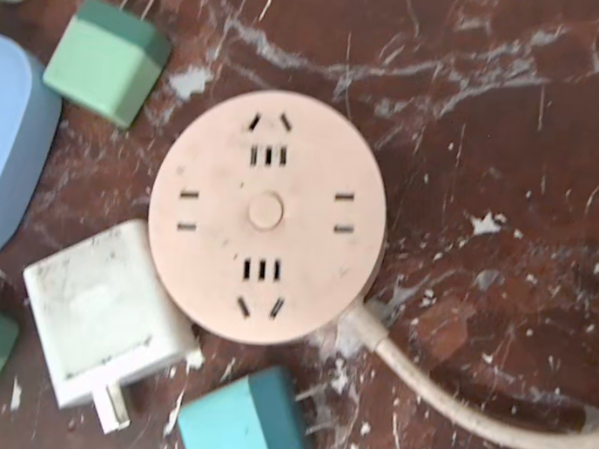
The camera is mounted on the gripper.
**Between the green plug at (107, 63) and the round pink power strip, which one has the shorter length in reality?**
The green plug.

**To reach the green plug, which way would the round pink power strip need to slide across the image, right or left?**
Left.

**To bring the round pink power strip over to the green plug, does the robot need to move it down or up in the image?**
Up.

